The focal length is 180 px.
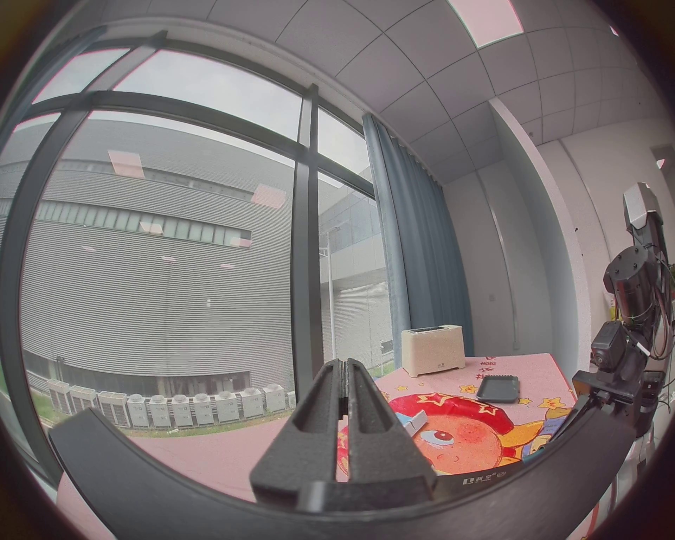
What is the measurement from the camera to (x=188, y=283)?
615 millimetres

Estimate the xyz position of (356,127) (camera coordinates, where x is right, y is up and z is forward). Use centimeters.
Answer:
(21.0, 149.4, 163.3)

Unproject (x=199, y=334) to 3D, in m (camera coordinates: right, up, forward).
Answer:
(-0.547, -0.261, 0.606)

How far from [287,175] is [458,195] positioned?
264.0 cm

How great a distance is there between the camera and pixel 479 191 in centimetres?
214.4

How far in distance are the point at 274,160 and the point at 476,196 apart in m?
2.738

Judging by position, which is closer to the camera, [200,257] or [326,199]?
[200,257]

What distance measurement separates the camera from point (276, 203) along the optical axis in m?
0.948

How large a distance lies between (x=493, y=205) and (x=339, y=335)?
269.0 cm

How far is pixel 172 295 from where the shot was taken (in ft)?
1.858

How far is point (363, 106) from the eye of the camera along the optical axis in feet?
4.675

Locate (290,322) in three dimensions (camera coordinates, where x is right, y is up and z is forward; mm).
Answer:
(-230, -266, 875)

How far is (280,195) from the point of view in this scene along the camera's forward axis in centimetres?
97.7

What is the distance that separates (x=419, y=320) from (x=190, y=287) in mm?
1214

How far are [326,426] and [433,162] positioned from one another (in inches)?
115.83

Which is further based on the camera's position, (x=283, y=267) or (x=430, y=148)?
(x=430, y=148)

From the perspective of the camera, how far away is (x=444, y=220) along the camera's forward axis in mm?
2214

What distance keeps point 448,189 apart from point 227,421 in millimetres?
3559

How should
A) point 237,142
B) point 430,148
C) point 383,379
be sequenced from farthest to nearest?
1. point 430,148
2. point 237,142
3. point 383,379

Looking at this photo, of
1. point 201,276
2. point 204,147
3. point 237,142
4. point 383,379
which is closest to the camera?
point 383,379

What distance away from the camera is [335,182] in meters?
1.267

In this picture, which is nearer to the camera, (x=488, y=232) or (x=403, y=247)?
(x=403, y=247)

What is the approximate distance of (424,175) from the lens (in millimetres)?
2117
